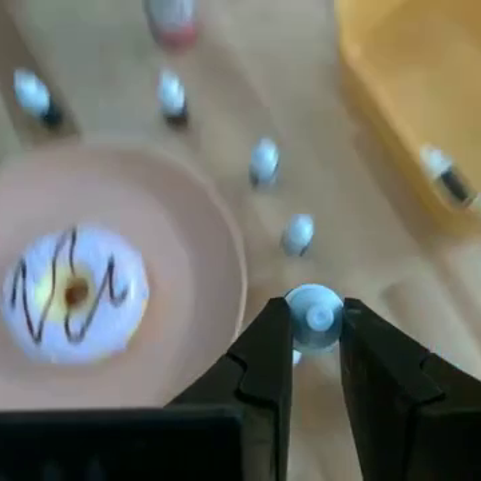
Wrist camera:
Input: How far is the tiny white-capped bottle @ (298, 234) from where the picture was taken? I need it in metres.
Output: Roughly 0.268 m from the viewpoint.
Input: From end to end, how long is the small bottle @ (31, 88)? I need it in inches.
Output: It's about 1.7 in long.
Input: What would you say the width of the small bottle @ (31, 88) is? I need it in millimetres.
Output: Maybe 22 mm.
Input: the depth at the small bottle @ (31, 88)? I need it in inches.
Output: Maybe 11.1 in.
